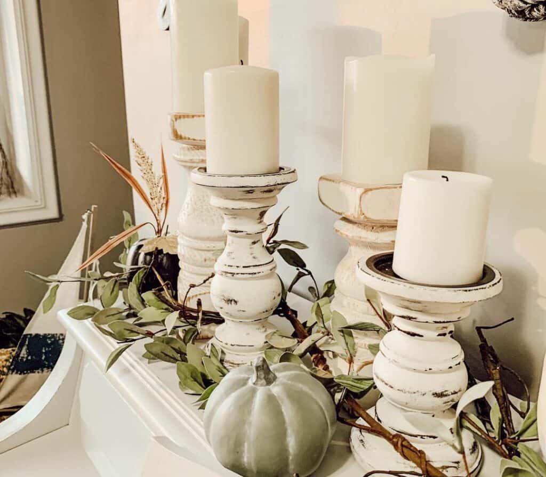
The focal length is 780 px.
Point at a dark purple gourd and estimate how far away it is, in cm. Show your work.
Location: (159, 264)
Opposite edges: (129, 249), (176, 282)
Size in the image = √((176 − 129)² + (282 − 249)²) = 57 px
Physical size ≈ 7.8 cm
Distance = focal length × physical size / size in the image = 780 × 7.8 / 57 = 106.7 cm
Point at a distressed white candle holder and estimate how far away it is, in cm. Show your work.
Location: (419, 365)
Opposite edges: (412, 470), (424, 285)
Size in the image = √((424 − 412)² + (470 − 285)²) = 185 px
Physical size ≈ 15.8 cm
Distance = focal length × physical size / size in the image = 780 × 15.8 / 185 = 66.6 cm
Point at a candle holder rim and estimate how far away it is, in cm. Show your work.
Location: (428, 289)
Opposite edges: (357, 272), (500, 291)
Size in the image = √((500 − 357)² + (291 − 272)²) = 144 px
Physical size ≈ 11.7 cm
Distance = focal length × physical size / size in the image = 780 × 11.7 / 144 = 63.4 cm
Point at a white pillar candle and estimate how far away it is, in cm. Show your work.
Location: (385, 117)
Opposite edges: (376, 183), (395, 55)
Size in the image = √((395 − 376)² + (183 − 55)²) = 129 px
Physical size ≈ 12.4 cm
Distance = focal length × physical size / size in the image = 780 × 12.4 / 129 = 75.0 cm
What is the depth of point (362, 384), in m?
0.73
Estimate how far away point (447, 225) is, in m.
0.63
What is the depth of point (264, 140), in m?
0.78
